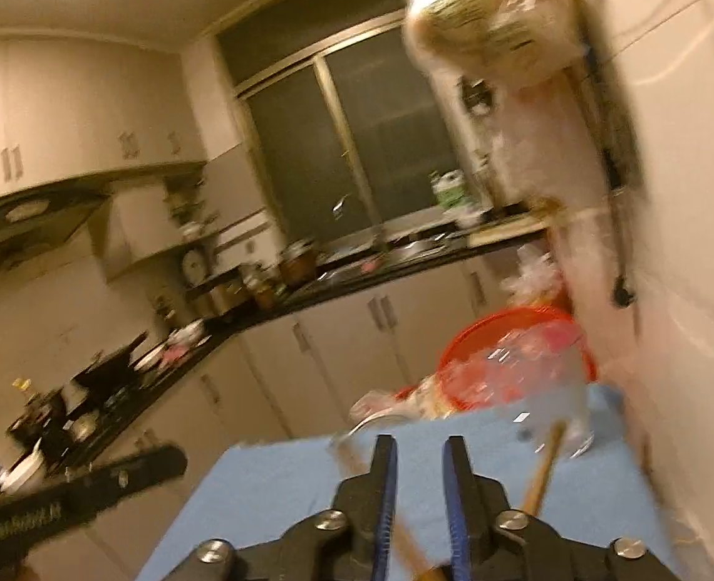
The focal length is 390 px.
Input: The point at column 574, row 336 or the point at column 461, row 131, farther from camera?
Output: The point at column 461, row 131.
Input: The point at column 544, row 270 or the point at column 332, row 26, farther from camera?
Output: The point at column 332, row 26.
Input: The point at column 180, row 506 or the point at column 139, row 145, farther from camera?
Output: The point at column 139, row 145.
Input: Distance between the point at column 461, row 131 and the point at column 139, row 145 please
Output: 1.59 metres.
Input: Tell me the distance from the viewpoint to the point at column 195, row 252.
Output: 2.18 metres.
